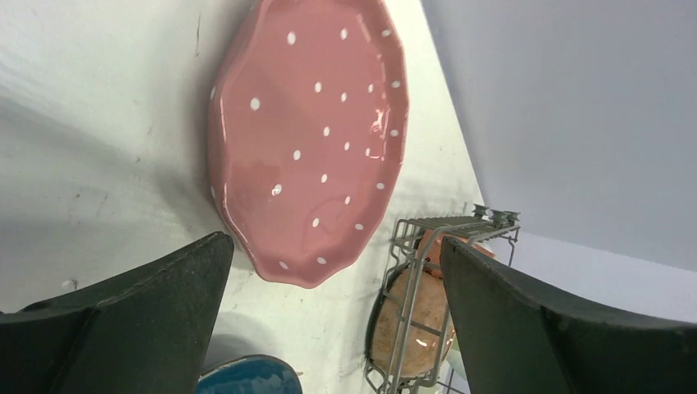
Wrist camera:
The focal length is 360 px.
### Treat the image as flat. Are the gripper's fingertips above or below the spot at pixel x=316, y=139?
below

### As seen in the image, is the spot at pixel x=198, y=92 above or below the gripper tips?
above

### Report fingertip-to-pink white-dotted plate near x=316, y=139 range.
0.107 m

